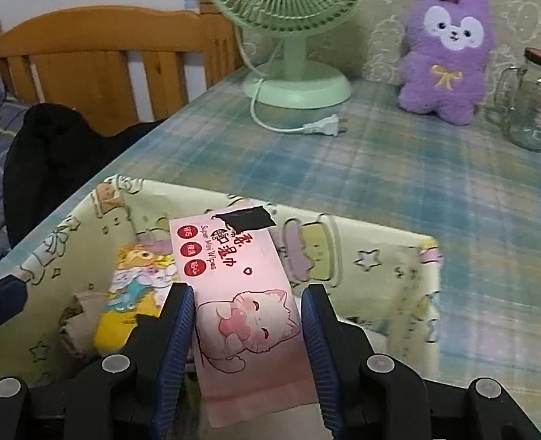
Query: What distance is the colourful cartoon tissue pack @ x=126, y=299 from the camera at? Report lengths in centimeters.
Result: It's 16.7 centimeters away.
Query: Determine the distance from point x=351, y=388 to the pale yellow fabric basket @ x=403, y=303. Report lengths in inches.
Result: My estimate is 4.5 inches.
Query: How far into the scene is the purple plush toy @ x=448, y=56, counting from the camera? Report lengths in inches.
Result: The depth is 17.0 inches.
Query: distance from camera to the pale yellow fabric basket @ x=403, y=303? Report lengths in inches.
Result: Somewhere near 7.1 inches.
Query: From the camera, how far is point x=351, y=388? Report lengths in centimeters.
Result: About 7.6 centimeters from the camera.
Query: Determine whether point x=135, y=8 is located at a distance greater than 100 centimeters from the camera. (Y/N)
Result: N
